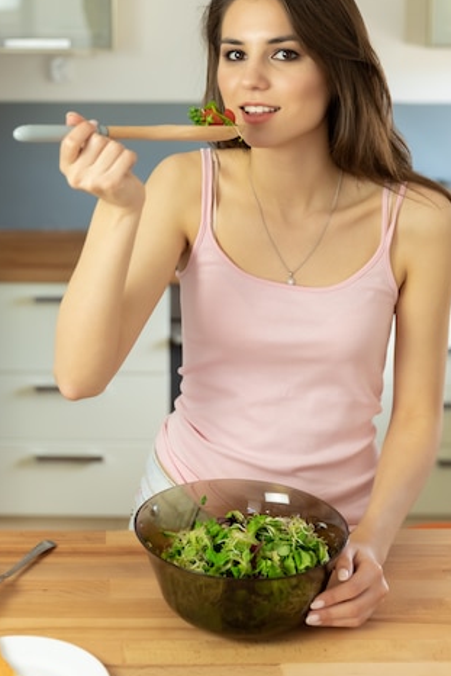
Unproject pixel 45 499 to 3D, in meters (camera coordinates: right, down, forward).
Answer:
(-0.50, 0.45, 3.37)

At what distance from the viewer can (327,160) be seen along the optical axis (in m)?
1.79

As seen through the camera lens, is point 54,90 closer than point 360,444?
No

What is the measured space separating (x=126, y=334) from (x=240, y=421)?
0.73ft

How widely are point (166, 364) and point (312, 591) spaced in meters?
2.09

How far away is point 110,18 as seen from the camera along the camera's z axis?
337 centimetres

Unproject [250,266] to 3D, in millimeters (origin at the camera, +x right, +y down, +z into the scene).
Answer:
(35, -102, 1717)

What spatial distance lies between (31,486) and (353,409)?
1.86 metres

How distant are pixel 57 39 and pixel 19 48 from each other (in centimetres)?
11

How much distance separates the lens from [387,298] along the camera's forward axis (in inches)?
66.6

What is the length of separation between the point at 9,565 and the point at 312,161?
741 mm

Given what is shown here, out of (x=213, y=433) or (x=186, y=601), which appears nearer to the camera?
(x=186, y=601)

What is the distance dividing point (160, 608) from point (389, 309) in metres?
0.61

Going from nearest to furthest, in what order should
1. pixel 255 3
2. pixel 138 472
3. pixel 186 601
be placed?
pixel 186 601
pixel 255 3
pixel 138 472

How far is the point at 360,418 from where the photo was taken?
1.69 meters

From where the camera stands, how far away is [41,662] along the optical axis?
1156 millimetres

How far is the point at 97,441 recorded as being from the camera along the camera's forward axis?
11.0 ft

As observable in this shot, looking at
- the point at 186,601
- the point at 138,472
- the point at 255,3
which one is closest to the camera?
the point at 186,601

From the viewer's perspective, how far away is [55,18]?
11.0 ft

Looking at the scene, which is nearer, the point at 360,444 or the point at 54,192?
the point at 360,444

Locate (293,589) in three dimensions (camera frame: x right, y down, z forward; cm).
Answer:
(7, 25, 119)

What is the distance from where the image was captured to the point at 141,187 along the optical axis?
136 centimetres

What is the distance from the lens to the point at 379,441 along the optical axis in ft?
10.9
